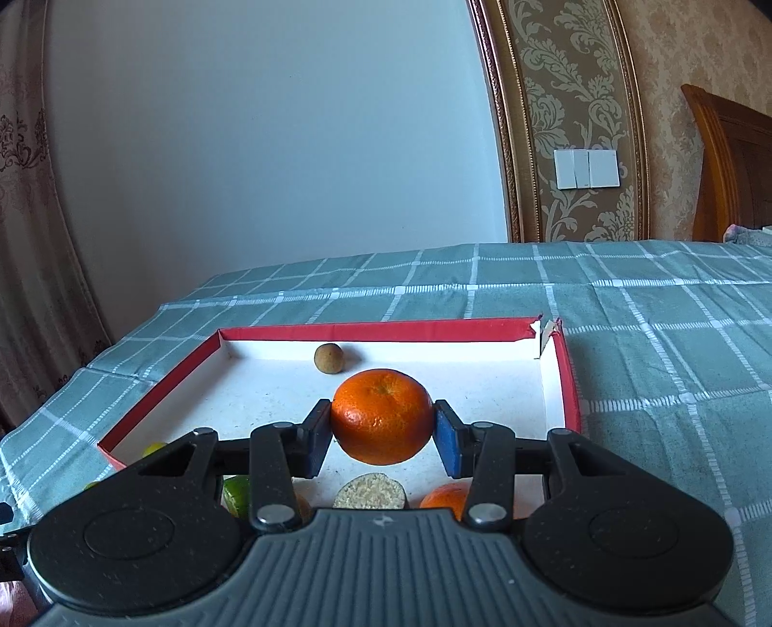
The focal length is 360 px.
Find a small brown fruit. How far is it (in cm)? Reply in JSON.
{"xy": [329, 358], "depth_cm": 29.0}
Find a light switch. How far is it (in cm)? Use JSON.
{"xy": [586, 168], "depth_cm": 65.7}
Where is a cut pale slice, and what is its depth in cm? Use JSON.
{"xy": [369, 492], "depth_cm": 15.2}
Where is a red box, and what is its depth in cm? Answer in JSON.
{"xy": [377, 332], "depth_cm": 30.1}
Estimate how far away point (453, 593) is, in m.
0.038
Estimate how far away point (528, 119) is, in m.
0.625
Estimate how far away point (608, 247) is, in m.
0.458
